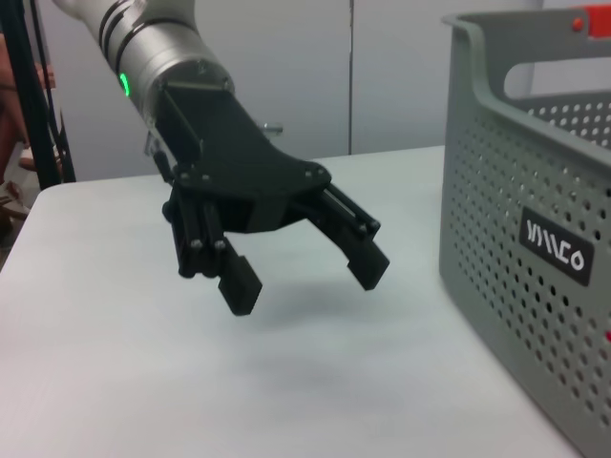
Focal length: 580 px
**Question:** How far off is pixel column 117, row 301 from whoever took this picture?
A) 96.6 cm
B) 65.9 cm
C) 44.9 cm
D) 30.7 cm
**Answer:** C

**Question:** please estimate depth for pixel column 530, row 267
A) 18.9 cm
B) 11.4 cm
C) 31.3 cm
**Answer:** C

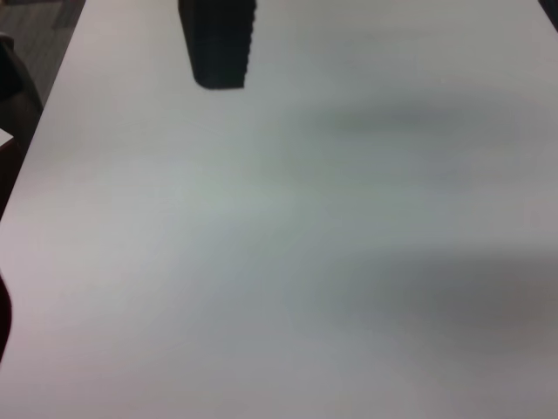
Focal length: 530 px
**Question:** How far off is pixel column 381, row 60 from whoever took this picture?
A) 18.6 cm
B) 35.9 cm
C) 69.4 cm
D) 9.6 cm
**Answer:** B

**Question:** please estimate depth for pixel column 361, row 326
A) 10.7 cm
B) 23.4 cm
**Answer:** B

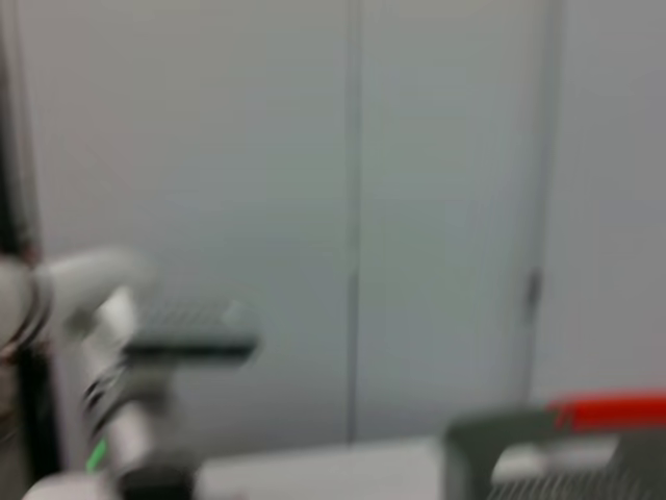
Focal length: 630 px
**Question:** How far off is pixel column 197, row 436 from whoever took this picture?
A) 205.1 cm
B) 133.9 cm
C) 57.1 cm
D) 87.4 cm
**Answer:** D

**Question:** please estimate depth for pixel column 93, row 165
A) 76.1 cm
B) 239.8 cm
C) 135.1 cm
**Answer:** A

